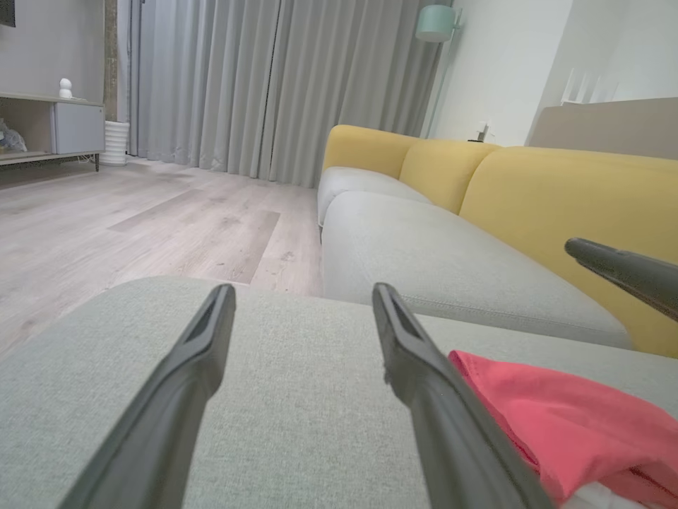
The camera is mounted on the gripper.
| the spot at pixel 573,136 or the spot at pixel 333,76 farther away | The spot at pixel 333,76. |
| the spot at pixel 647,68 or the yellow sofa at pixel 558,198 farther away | The spot at pixel 647,68. |
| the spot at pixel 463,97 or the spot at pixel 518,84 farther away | The spot at pixel 463,97. |
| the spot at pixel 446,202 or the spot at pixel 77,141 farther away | The spot at pixel 77,141. |
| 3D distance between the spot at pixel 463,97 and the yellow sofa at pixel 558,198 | 1.93 metres. |
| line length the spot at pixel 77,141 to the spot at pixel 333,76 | 2.30 metres. |
